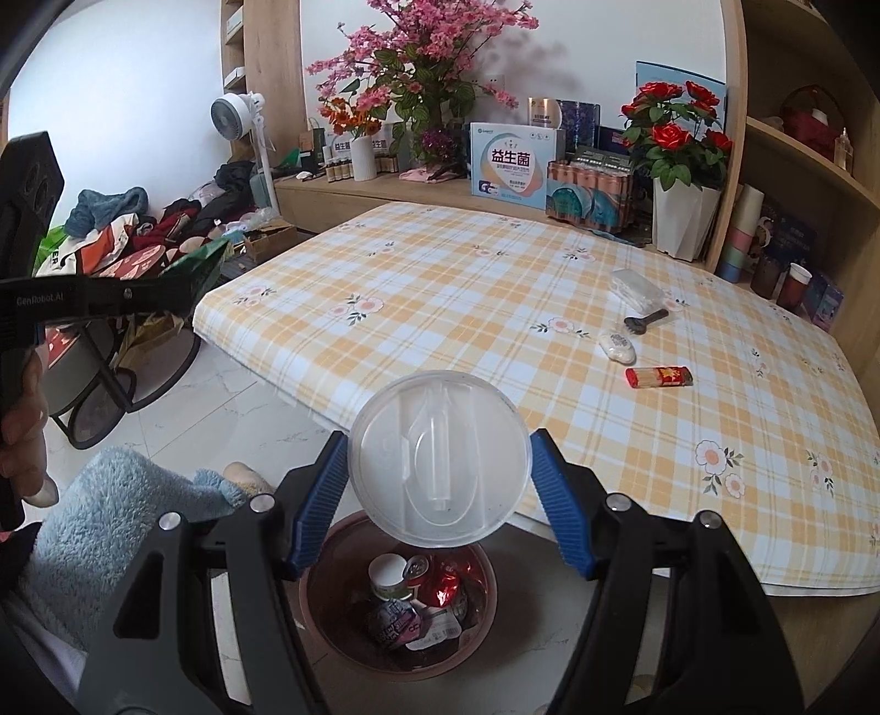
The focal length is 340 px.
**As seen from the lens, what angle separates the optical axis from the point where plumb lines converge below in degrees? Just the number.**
49

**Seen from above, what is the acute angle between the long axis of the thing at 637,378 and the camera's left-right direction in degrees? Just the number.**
3

